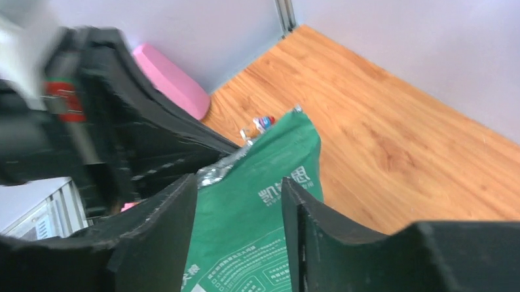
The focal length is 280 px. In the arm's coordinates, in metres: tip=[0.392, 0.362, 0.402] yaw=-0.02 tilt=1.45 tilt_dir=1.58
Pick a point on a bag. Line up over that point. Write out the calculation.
Bag: pixel (235, 275)
Spot straight below the gripper: (275, 231)
Gap right in the image ≈ -0.042 m
Gap up in the image ≈ -0.028 m
Image right, in the arm's axes = (cos(yaw), sin(yaw)) = (cos(-0.02), sin(-0.02)) = (1.000, -0.020)
Image up, in the arm's axes = (-sin(yaw), cos(yaw)) = (0.020, 1.000)
Move = gap right * image right + gap up * image up = -0.042 * (1.000, -0.020) + (-0.028) * (0.020, 1.000) = (-0.043, -0.027) m
New position = tip + move = (0.392, 0.362) + (-0.043, -0.027) = (0.349, 0.335) m
Distance to move = sqrt((-0.043)^2 + (-0.027)^2) = 0.051 m
Lined up to begin with (within 0.02 m)? 0.051 >= 0.02, so no
